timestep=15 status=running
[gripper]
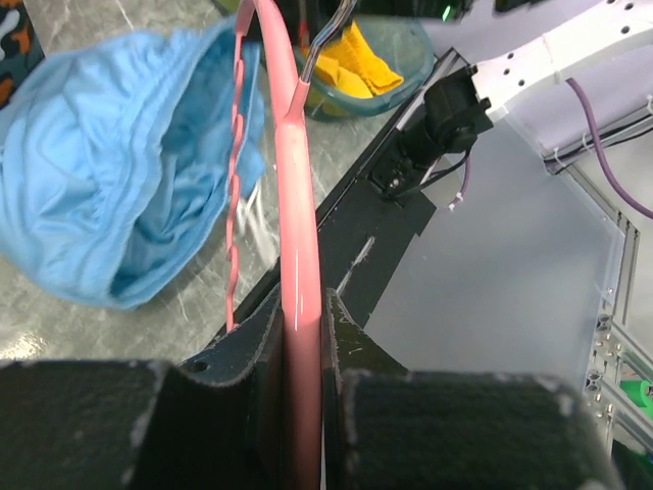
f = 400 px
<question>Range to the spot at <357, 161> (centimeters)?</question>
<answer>56.9</answer>
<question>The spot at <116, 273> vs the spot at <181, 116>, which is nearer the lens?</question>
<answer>spot at <116, 273></answer>
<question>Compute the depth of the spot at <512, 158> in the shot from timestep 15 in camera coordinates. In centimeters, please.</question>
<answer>74.2</answer>
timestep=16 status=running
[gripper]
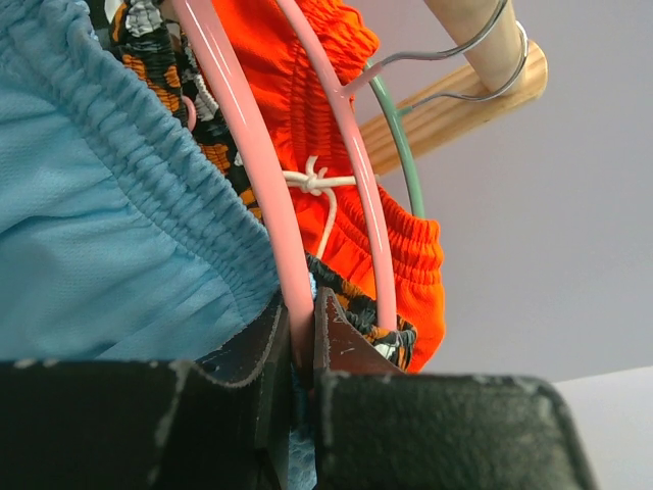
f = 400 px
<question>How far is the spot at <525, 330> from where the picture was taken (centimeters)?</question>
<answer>68.3</answer>
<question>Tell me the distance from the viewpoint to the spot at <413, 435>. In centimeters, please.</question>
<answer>3.1</answer>
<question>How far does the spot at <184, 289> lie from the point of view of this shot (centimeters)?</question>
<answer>16.5</answer>
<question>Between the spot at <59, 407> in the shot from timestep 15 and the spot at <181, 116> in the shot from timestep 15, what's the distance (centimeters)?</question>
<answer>42.0</answer>
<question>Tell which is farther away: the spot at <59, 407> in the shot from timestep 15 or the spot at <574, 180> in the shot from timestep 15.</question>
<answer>spot at <574, 180> in the shot from timestep 15</answer>
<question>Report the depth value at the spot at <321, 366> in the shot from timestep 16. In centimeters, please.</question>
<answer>7.7</answer>
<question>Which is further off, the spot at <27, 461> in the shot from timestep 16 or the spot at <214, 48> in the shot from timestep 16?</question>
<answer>spot at <214, 48> in the shot from timestep 16</answer>
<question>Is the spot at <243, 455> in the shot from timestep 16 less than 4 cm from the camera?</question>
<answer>No.</answer>
